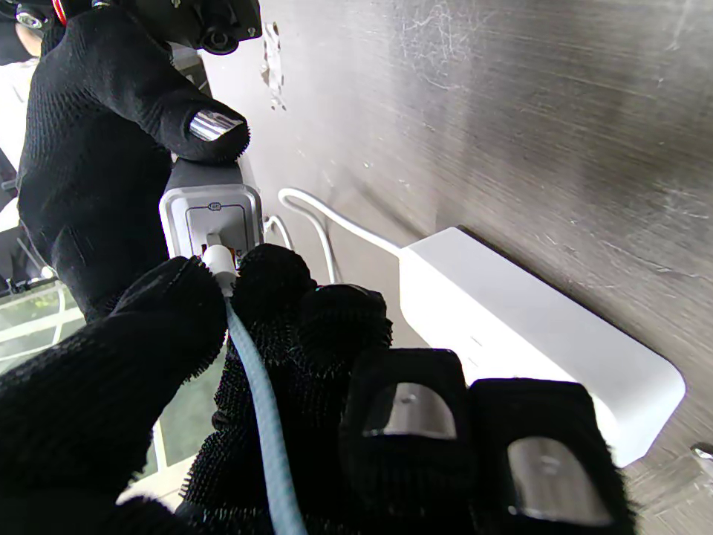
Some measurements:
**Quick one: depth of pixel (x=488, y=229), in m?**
roughly 0.186m

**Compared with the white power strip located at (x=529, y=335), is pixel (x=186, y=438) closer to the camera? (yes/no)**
no

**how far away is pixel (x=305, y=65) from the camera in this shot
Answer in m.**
roughly 0.320m

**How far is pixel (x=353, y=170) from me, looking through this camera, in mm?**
roughly 305mm

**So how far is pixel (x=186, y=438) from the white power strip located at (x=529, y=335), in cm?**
roughly 64.5cm

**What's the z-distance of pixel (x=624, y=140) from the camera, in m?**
roughly 0.121m

